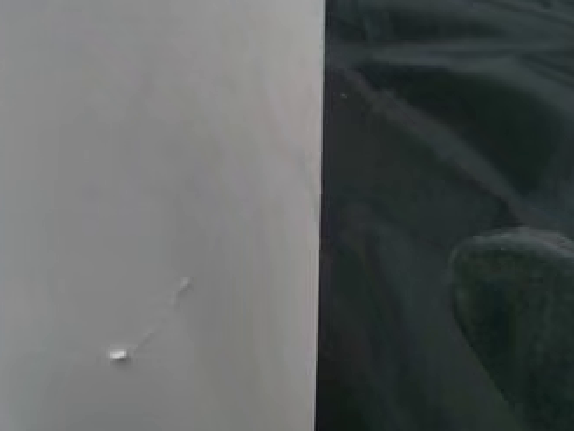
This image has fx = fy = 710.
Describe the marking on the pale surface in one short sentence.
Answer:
It has a small bright white spot with a faint thin line running diagonally up to the right from it.
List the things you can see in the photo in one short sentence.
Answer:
There is a pale grey flat surface, a dark glossy sheet-like material, and a dark rounded object at the lower right.
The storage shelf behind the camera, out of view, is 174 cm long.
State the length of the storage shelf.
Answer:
174 cm
Is the point at x=89, y=138 less than 30 millimetres from the camera? Reply YES or NO.
Answer:
NO
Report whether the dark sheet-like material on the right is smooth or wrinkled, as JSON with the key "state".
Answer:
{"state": "wrinkled"}
